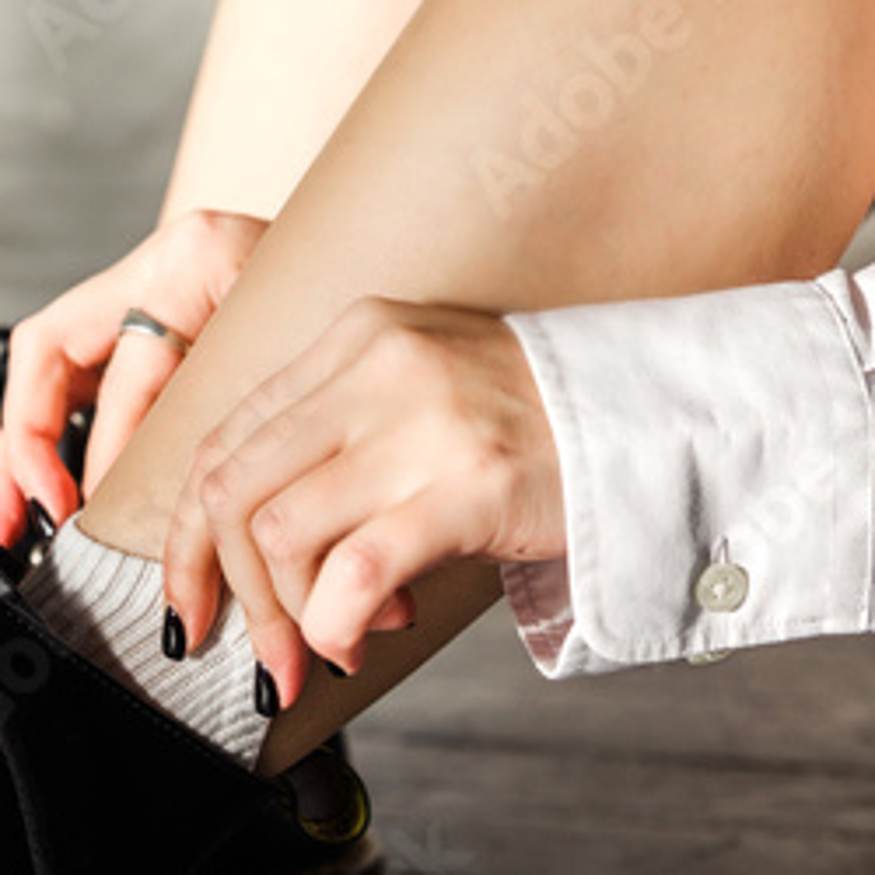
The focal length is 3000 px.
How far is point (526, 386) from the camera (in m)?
0.736
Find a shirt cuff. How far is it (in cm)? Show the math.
Location: (701, 477)
Edges: (635, 663), (775, 285)
Apparent size = sqrt((775 - 635)**2 + (663 - 285)**2) = 403 px
Actual size ~ 9.9 cm
Distance = focal length * actual size / apparent size = 3000 * 9.9 / 403 = 73.7 cm
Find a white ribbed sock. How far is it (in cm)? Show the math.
Location: (134, 638)
Edges: (47, 558), (264, 736)
Apparent size = sqrt((264 - 47)**2 + (736 - 558)**2) = 281 px
Actual size ~ 7.7 cm
Distance = focal length * actual size / apparent size = 3000 * 7.7 / 281 = 82.2 cm
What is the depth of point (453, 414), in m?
0.729
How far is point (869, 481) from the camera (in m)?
0.734
